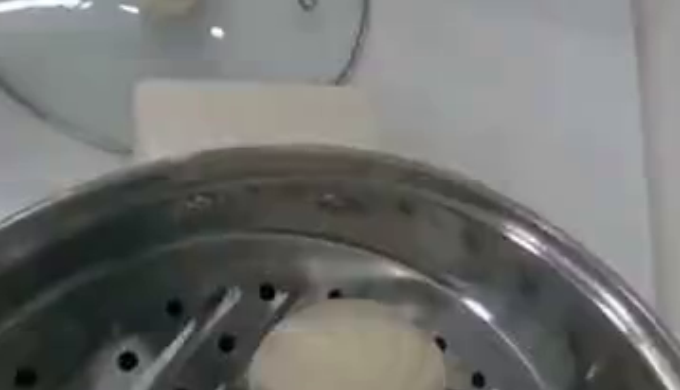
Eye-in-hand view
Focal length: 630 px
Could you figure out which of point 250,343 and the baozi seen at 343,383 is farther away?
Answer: point 250,343
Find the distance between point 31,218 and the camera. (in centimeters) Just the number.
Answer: 14.8
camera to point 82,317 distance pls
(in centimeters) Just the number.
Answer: 21.0
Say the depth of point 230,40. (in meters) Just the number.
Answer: 0.434
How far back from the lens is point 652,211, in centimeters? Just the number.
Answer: 46.8
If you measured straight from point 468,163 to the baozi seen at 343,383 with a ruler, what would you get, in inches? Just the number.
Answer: 11.2
